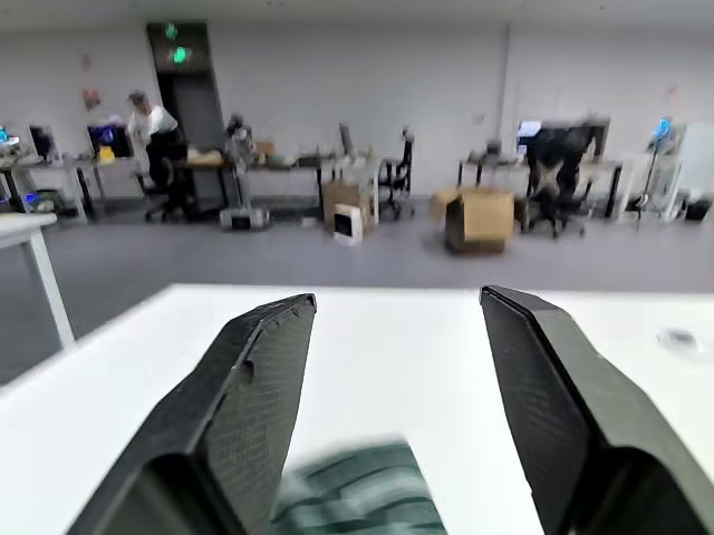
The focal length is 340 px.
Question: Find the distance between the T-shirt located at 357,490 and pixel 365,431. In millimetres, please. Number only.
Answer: 56

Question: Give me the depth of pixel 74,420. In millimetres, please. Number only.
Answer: 312

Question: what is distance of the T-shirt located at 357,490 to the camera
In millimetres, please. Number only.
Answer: 229

